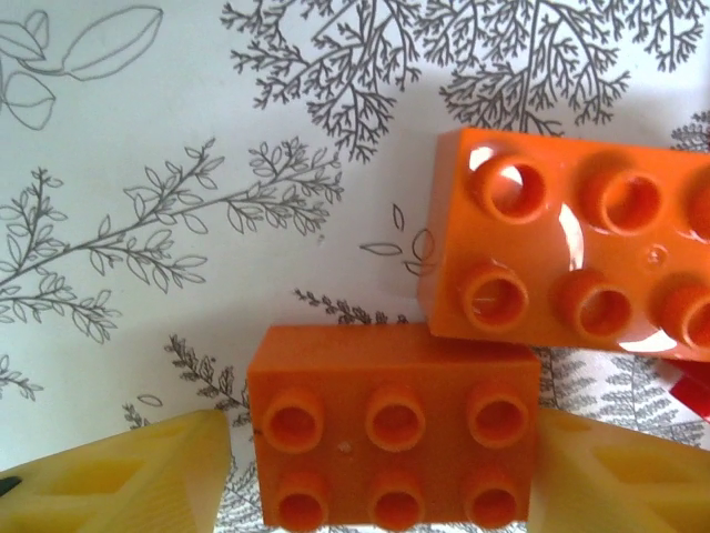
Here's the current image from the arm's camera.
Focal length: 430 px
The distance from the camera to the spot at pixel (256,329) is 9 centimetres.
The floral counter at (134,134) has a depth from the camera of 8 centimetres.
From the six-stud orange plastic brick at (388,389) to the spot at pixel (412,351) it is 1 centimetre.
